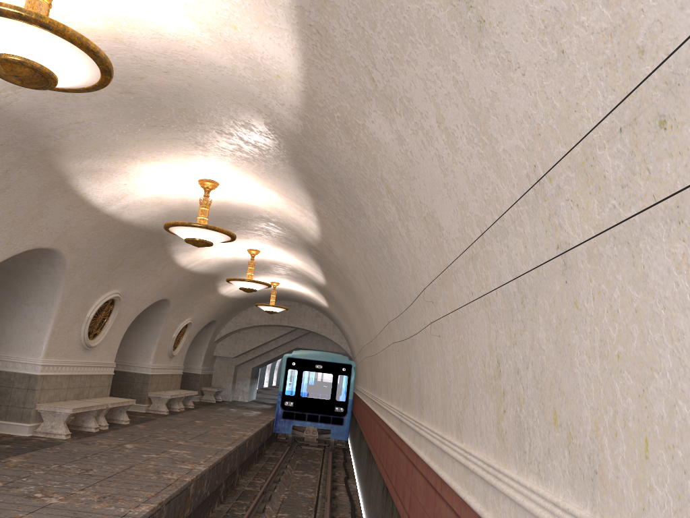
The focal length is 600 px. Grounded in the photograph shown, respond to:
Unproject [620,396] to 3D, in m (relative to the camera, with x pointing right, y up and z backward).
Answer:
(0.70, -0.35, -1.51)

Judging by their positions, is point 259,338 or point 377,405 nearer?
point 377,405

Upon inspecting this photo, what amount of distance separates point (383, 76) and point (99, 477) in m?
6.34

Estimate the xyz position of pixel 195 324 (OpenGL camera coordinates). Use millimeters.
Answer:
(-4644, -2014, -18508)

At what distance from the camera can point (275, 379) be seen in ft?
165

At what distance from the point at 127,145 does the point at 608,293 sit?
663 cm

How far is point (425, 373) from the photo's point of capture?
15.6 ft

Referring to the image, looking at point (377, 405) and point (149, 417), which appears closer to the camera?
point (377, 405)

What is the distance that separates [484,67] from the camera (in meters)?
2.01

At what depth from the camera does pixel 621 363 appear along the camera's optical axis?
1496 mm

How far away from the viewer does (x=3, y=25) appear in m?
3.32

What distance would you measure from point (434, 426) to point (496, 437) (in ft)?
5.46

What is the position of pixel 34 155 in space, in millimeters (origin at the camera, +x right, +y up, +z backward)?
(-3455, 1152, -6654)

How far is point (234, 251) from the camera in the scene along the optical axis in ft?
44.3

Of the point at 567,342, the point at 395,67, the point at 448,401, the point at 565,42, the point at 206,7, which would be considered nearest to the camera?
the point at 565,42

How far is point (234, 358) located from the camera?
940 inches

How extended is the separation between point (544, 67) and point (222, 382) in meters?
23.3

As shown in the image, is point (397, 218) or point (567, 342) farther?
point (397, 218)

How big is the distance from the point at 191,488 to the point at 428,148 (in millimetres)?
6442

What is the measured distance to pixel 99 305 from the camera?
36.7ft

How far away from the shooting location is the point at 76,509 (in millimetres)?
5692

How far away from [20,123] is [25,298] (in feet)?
15.7

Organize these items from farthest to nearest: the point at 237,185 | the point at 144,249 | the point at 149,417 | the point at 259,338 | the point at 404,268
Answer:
the point at 259,338
the point at 149,417
the point at 144,249
the point at 237,185
the point at 404,268
